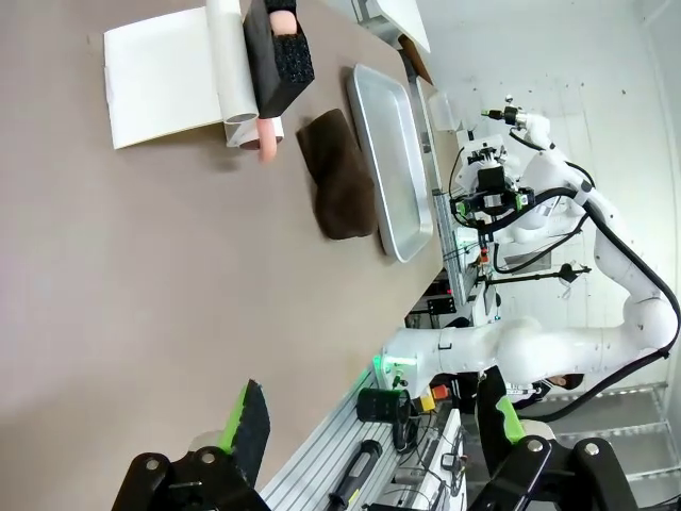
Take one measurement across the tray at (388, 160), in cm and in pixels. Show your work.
Actual size ≈ 36.3 cm
Edges: (371, 68), (415, 255)
Size in pixels = √((415 − 371)² + (255 − 68)²) = 192 px
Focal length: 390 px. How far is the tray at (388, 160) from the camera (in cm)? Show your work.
Depth = focal length × actual size ÷ size in pixels = 390 × 36.3 ÷ 192 = 73.7 cm
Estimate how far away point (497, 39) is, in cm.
296.6
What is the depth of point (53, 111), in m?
0.20
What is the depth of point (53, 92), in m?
0.20
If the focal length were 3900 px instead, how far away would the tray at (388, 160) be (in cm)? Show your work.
Depth = focal length × actual size ÷ size in pixels = 3900 × 36.3 ÷ 192 = 737.3 cm
